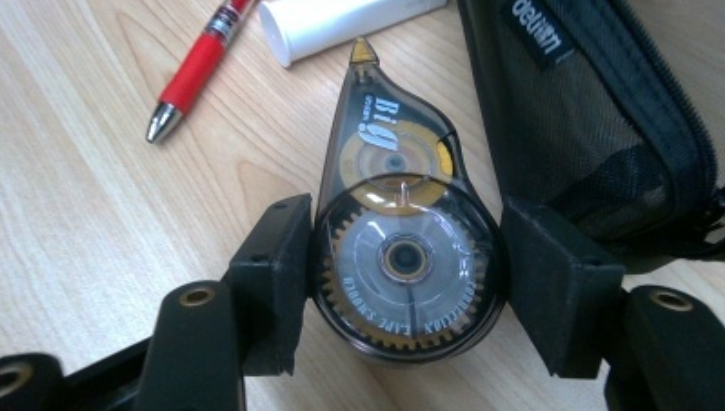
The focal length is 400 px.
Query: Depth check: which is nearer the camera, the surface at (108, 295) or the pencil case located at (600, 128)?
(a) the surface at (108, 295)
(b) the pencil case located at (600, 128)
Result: b
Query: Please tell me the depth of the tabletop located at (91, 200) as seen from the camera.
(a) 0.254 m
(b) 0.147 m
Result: b
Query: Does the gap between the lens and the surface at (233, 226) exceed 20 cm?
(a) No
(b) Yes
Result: a
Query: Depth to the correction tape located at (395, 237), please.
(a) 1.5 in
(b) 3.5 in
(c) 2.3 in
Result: b
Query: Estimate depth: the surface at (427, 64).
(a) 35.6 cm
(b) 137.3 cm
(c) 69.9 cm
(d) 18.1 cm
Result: d
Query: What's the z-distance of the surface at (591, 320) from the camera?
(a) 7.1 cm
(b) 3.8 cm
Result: a
